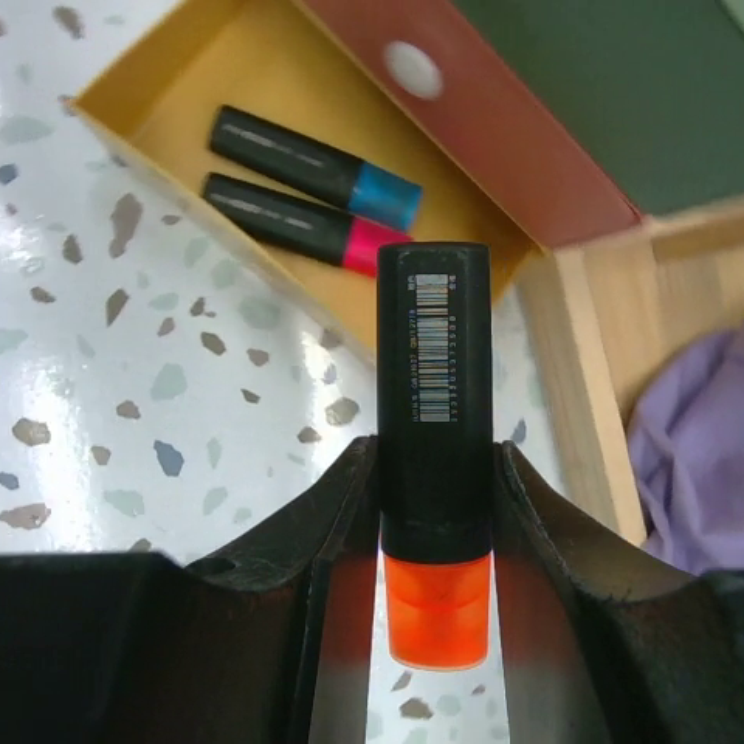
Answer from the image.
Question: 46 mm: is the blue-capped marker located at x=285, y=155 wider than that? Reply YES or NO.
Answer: NO

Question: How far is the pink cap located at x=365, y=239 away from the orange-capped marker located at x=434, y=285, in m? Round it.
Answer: roughly 0.19 m

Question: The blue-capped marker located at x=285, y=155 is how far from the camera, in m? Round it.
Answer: roughly 0.29 m

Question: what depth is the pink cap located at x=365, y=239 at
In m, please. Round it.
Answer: roughly 0.30 m

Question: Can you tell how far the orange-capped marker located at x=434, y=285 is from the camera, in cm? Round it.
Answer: roughly 12 cm

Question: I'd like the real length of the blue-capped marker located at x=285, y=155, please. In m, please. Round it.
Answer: roughly 0.10 m

